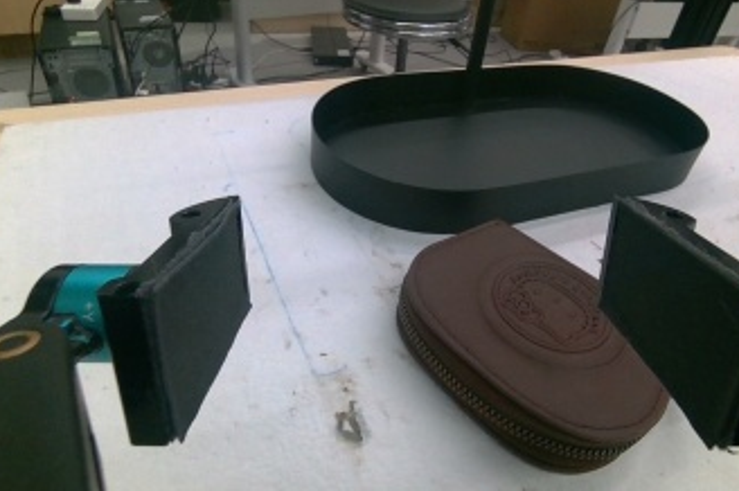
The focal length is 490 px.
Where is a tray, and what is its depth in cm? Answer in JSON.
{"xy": [512, 140], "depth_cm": 37.2}
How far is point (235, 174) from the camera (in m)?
0.306
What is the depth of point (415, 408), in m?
0.189
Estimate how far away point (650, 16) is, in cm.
210.7
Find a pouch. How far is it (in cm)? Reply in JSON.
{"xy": [535, 345], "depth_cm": 18.3}
